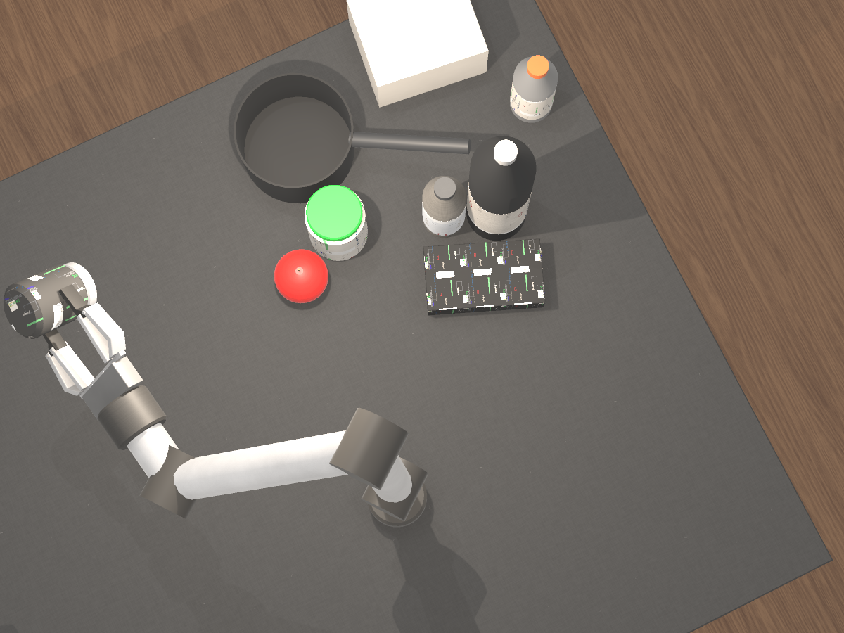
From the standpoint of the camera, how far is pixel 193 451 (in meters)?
2.404

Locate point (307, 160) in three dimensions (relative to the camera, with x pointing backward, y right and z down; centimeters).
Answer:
(-248.0, -16.8, -22.9)

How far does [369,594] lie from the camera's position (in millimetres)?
2366

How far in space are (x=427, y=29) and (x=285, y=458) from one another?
0.778 metres

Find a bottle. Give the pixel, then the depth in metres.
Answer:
(444, 206), 2.330 metres

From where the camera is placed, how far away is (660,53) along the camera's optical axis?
10.578 ft

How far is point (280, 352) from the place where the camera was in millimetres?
2431

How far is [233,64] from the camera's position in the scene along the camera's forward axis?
10.576 feet

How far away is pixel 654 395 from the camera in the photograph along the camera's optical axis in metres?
2.417

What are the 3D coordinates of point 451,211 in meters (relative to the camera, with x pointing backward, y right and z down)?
(-2.340, 0.041, -0.146)

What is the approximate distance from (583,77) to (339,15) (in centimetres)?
48.2

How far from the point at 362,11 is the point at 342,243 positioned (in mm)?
346

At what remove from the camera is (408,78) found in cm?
241.6

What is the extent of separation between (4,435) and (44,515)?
0.425 feet

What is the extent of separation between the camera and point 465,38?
241.9 cm

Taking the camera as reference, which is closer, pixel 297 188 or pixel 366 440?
pixel 366 440

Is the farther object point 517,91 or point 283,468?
point 517,91

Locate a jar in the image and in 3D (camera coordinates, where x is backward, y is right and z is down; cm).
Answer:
(336, 222), at (-233.7, -11.8, -13.0)
